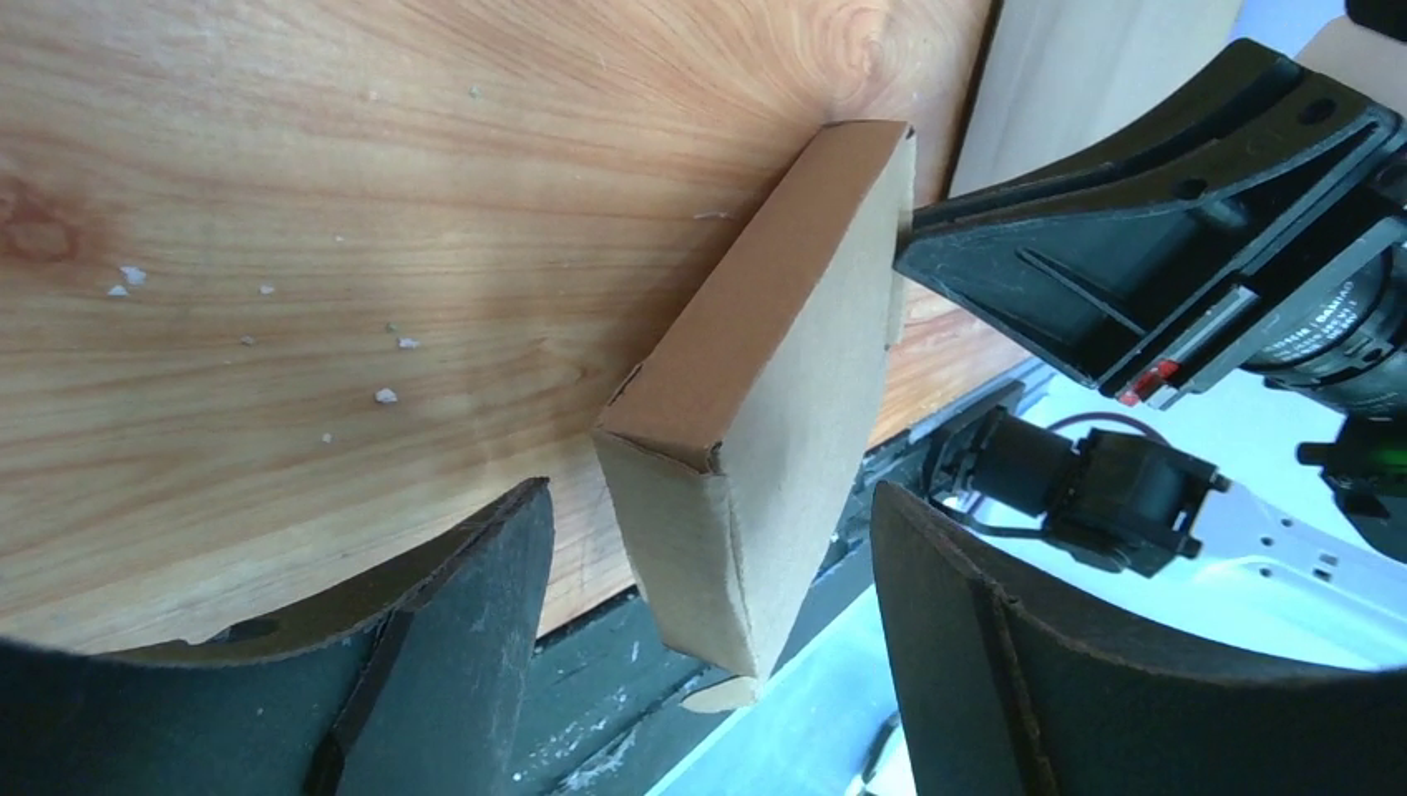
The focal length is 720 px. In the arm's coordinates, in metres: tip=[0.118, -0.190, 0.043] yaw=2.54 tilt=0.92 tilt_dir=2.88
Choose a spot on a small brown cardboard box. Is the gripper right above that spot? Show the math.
Small brown cardboard box: pixel (735, 423)
Where the gripper would land: (709, 488)
Error right in the image: about -0.006 m, after correcting for the viewing angle (in raw pixels, the point is right of the landing spot)
Error up in the image: about 0.026 m
Image right, in the arm's axes = (cos(yaw), sin(yaw)) = (cos(2.54), sin(2.54)) = (-0.824, 0.566)
Image up, in the arm's axes = (-sin(yaw), cos(yaw)) = (-0.566, -0.824)
Move = error right * image right + error up * image up = -0.006 * (-0.824, 0.566) + 0.026 * (-0.566, -0.824) = (-0.010, -0.025) m
New position = tip + move = (0.118, -0.190) + (-0.010, -0.025) = (0.108, -0.215) m
Length of the move = sqrt((-0.010)^2 + (-0.025)^2) = 0.027 m
Lined up (within 0.02 m)? 0.027 >= 0.02, so no
